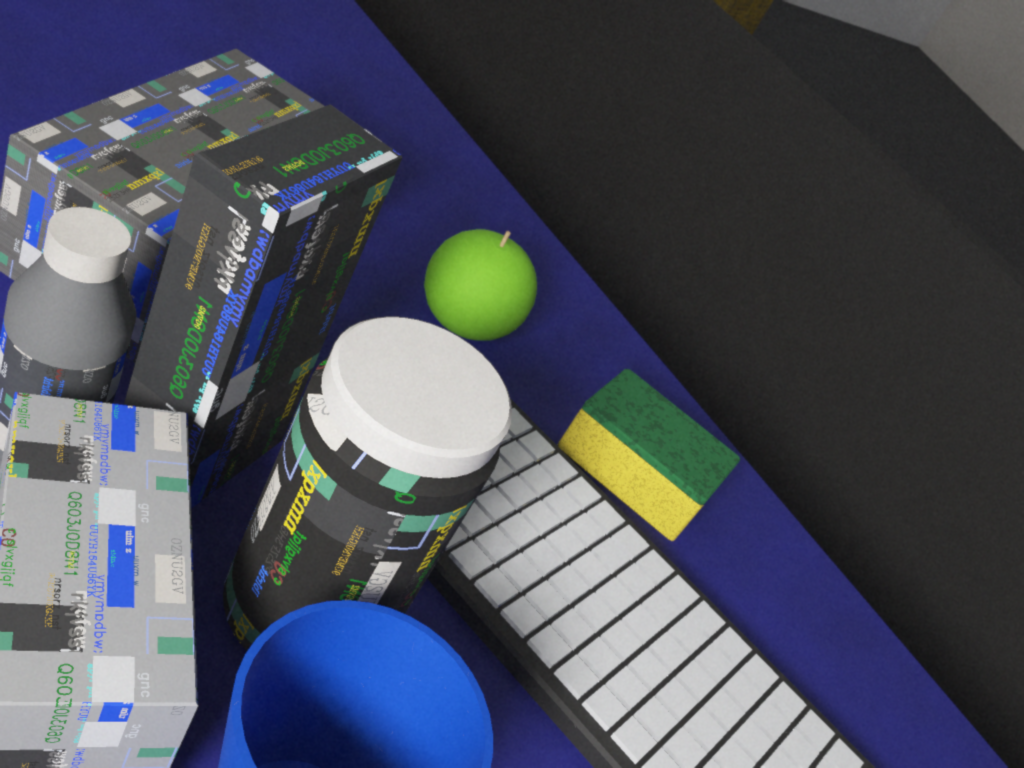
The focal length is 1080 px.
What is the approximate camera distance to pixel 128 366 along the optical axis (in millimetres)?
550

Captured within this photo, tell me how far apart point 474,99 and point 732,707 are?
0.86m

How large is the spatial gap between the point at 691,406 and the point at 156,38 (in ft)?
1.53

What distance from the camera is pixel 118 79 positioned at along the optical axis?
72.8cm

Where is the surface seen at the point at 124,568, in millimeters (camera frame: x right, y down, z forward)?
(-136, 65, 379)

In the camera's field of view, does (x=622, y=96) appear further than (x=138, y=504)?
Yes

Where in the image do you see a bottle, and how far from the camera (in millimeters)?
[69,315], 421 millimeters

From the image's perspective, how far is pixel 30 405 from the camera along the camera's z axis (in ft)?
1.35

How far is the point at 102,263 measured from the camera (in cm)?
41.3

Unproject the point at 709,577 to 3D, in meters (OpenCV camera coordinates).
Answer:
(0.113, 0.111, 0.622)

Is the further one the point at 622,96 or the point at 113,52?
the point at 622,96

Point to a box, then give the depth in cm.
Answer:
(257, 283), 40.5 cm

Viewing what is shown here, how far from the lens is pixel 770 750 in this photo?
1.736 feet

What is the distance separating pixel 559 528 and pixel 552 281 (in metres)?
0.25

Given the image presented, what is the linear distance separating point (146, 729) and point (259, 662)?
41 millimetres

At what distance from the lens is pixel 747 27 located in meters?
3.17

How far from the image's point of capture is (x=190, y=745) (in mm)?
424

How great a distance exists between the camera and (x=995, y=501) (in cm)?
84.8

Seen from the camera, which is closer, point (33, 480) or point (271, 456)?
point (33, 480)
